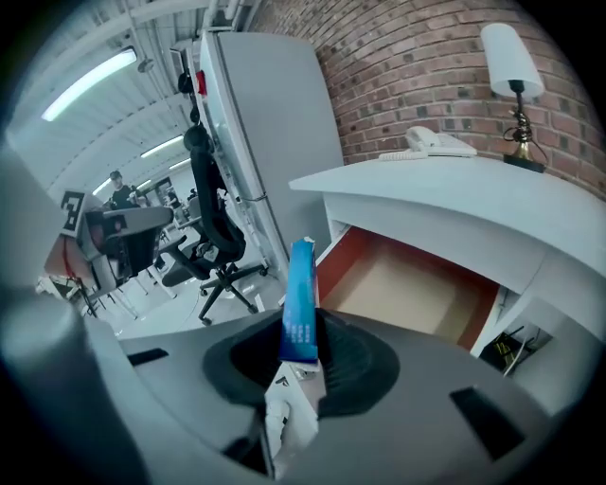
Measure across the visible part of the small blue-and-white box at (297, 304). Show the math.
Real size ≈ 2.4 cm
Endpoints: (283, 305), (317, 304)
Size in pixels = √((317 − 283)² + (305 − 304)²) = 34 px
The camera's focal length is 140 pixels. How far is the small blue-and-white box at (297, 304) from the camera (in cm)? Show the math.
Distance from the camera = focal length × real size ÷ size in pixels = 140 × 2.4 ÷ 34 = 9.9 cm
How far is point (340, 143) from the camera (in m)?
0.734
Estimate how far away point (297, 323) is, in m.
0.090
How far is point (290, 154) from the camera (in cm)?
55.9
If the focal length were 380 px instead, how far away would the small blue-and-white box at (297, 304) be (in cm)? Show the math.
Distance from the camera = focal length × real size ÷ size in pixels = 380 × 2.4 ÷ 34 = 26.8 cm
